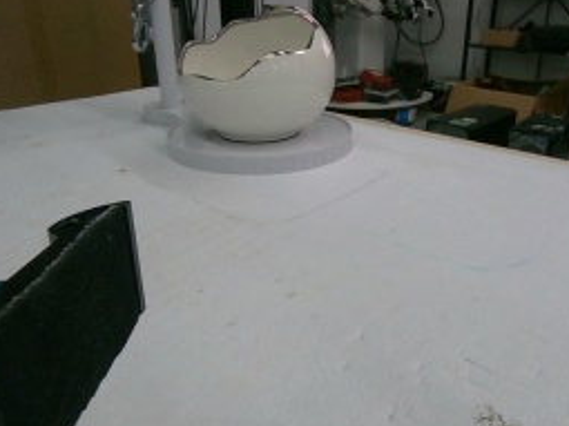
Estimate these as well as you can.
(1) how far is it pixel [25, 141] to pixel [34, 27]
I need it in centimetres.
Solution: 158
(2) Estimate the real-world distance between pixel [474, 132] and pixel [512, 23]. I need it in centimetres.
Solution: 190
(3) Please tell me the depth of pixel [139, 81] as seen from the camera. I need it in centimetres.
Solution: 215
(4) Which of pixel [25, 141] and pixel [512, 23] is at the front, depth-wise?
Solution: pixel [25, 141]
